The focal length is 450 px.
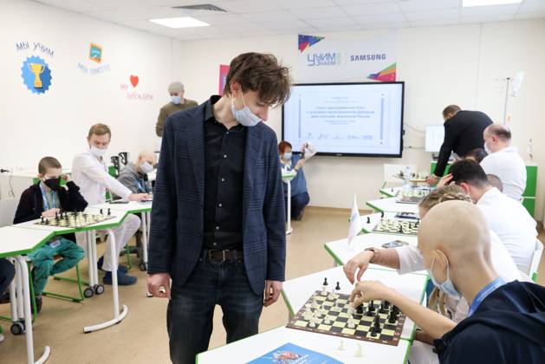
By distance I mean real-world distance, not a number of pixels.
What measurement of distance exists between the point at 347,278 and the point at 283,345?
662 mm

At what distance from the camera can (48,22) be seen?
5430mm

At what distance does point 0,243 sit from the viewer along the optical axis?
283cm

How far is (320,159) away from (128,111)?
312 cm

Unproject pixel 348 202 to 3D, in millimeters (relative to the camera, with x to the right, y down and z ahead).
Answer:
(1255, 335, 7488)

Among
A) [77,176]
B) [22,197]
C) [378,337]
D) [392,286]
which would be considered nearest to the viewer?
[378,337]

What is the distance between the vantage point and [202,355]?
138 cm

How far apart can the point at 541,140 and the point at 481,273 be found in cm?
614

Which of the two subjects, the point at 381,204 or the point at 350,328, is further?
the point at 381,204

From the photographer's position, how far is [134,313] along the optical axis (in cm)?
365

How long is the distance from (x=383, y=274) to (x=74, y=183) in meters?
3.12

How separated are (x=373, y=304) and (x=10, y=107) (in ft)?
15.8

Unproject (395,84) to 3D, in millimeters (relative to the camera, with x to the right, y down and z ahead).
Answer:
(1861, -1475, 6883)

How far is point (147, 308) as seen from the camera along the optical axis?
3.73 metres

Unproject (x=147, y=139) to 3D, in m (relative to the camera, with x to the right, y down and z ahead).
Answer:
(-2.00, -0.67, 7.30)

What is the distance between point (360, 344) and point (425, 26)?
6.28 m

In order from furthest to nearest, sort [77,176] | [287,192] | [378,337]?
[287,192]
[77,176]
[378,337]

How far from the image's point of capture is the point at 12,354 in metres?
3.00

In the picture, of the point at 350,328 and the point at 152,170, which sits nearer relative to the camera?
the point at 350,328

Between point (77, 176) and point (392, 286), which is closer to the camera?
point (392, 286)

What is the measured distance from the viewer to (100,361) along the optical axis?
9.59ft

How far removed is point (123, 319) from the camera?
354 cm

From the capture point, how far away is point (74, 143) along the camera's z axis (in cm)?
589
